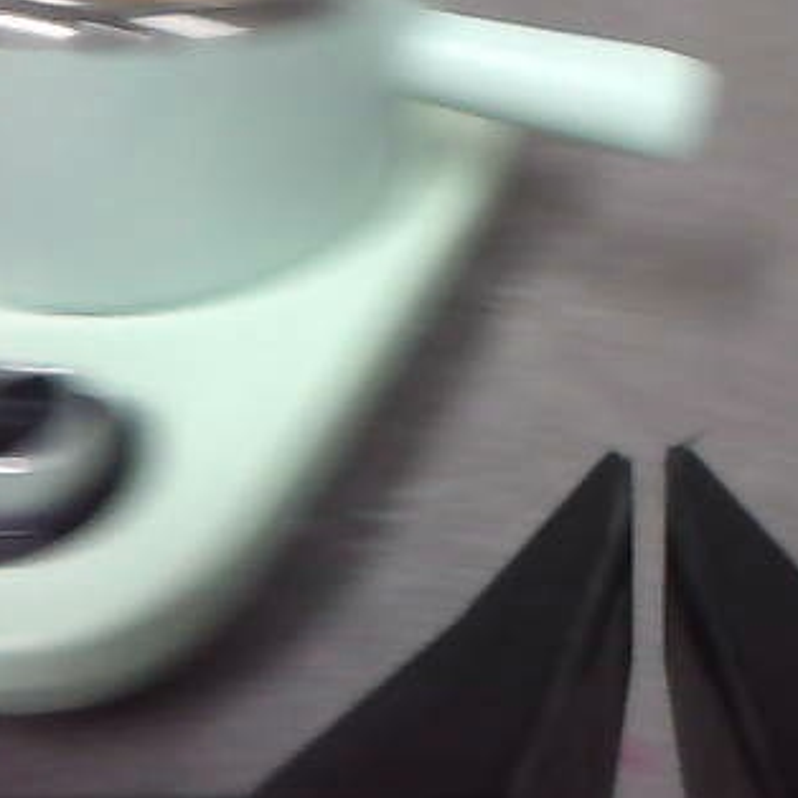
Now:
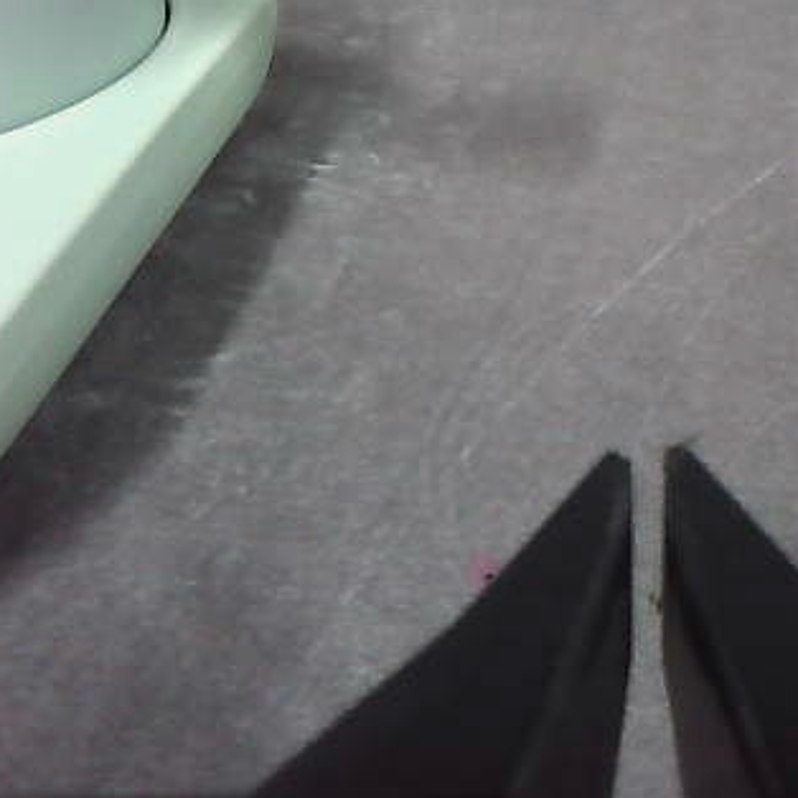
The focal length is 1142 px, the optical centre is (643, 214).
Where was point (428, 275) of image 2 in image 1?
[599, 421]
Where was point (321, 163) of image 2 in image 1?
[512, 290]
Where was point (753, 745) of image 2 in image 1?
on the gripper
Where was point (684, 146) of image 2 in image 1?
out of view
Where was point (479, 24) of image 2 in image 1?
hidden
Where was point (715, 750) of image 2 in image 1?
on the gripper
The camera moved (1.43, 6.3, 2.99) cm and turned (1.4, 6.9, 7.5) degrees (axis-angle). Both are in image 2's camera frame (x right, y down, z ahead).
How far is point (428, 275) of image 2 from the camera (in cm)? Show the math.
Match in image 1: (599, 421)
Lens distortion: small
With the camera's turn undone = (599, 421) rotated by (-1.4, -6.9, -7.5) degrees = (490, 465)
Parallax in y = 465 - 275 = 190 px
Pixels from centre = 465 - 214 = 251 px
Depth = (focal length * move down - pixels from centre * move ahead) / parallax = (1142 * 6.3 - 251 * 2.99) / 190 = (7194.6 - 750.49) / 190 = 6444.11 / 190 = 33.9 cm
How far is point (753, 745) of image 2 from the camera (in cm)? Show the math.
Match in image 1: it moves with the camera, so can't triangulate
Depth by eye ≈ 7.2 cm
